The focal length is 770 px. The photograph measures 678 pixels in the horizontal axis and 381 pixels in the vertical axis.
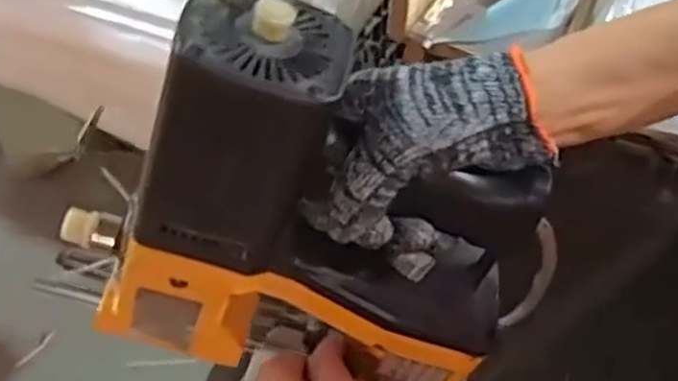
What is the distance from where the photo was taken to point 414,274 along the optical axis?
0.402m

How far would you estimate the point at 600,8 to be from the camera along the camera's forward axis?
25.51 inches

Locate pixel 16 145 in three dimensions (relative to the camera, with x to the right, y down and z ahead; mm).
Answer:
(-482, -71, 1189)

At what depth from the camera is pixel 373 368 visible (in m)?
0.439

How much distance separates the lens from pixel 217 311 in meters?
0.434

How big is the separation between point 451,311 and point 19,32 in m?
0.730

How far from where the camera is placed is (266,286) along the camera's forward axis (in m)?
0.403

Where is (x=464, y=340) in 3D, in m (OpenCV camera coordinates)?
(0.065, 0.076, 0.397)

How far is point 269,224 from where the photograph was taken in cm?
37.3

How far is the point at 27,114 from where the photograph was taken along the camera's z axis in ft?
3.855

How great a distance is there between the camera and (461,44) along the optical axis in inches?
25.68

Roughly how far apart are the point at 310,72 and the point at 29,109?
0.969 metres

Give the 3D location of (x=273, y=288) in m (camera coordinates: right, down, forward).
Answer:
(-0.033, 0.050, 0.403)

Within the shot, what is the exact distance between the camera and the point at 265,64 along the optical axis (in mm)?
310

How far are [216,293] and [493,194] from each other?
0.505 feet
